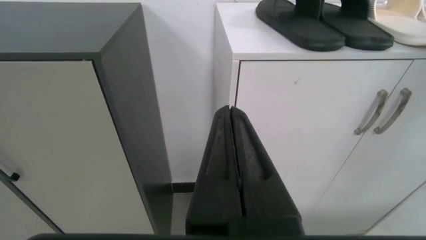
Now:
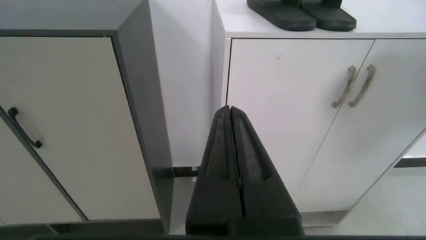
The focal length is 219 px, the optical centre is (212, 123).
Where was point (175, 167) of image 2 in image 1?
[175, 182]
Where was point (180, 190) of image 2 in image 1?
[180, 206]
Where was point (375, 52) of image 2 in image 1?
[412, 74]
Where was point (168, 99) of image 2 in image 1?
[166, 114]
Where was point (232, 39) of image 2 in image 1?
[241, 61]
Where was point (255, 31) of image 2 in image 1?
[269, 52]
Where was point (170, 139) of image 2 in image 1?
[168, 154]
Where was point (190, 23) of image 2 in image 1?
[189, 32]
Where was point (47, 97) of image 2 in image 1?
[21, 127]
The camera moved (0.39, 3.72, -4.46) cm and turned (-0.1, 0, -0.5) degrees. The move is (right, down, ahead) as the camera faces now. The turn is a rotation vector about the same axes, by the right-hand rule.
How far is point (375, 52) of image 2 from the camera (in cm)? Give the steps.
Same point in image 1: (412, 74)
Lens distortion: small
Without the rotation = (412, 74) rotated by (0.1, 0, 0.5) degrees = (412, 75)
Shift in x = 412 - 375 = 37 px
Pixels from centre = 412 - 212 = 200 px
Depth = (focal length * move right - pixels from centre * move ahead) / shift = (219 * 0.39 - 200 * (-4.46)) / 37 = (85.41 - (-892)) / 37 = 977.41 / 37 = 26.4 cm
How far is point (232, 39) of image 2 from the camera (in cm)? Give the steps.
Same point in image 1: (241, 61)
Lens distortion: small
Without the rotation = (241, 61) rotated by (0.1, 0, 0.5) degrees = (242, 61)
Shift in y = 61 - 39 = 22 px
Pixels from centre = 61 - 123 = -62 px
Depth = (focal length * move down - pixels from centre * move ahead) / shift = (219 * 3.72 - (-62) * (-4.46)) / 22 = (814.68 - 276.52) / 22 = 538.16 / 22 = 24.5 cm
